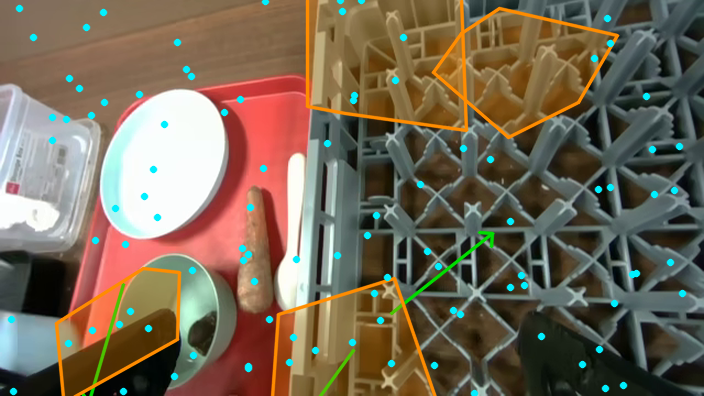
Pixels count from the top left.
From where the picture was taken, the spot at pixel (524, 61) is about 315 millimetres away.
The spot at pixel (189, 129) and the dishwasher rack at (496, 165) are 351 millimetres apart.
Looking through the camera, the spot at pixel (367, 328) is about 305 millimetres away.
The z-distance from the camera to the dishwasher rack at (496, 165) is 306 millimetres.
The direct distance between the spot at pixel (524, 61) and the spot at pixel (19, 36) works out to 839 millimetres.
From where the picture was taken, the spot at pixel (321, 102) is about 271 millimetres away.
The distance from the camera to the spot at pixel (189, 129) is 435 millimetres.
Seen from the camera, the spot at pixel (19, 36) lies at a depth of 643 millimetres.
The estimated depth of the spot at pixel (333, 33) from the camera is 308 millimetres.
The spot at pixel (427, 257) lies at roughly 300 millimetres from the camera.
